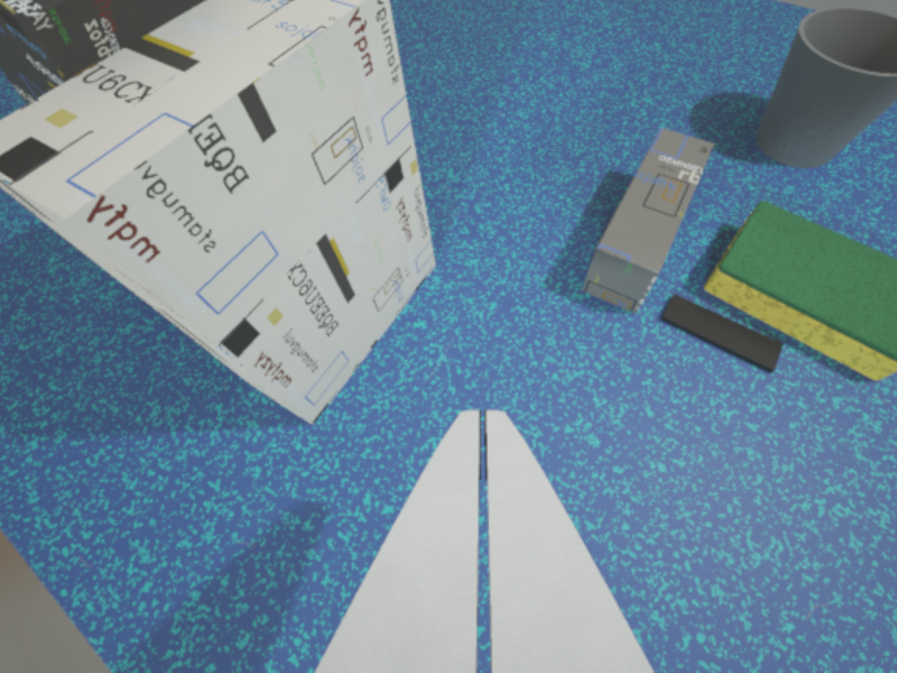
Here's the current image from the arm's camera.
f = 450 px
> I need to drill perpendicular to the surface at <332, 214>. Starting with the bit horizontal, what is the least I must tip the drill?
0°
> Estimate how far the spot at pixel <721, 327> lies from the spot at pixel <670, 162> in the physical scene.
11 cm
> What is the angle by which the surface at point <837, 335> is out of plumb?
2°
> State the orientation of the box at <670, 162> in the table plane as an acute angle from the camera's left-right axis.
59°
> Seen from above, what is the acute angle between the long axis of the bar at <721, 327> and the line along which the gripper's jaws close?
33°
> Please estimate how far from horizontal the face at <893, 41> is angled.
81°
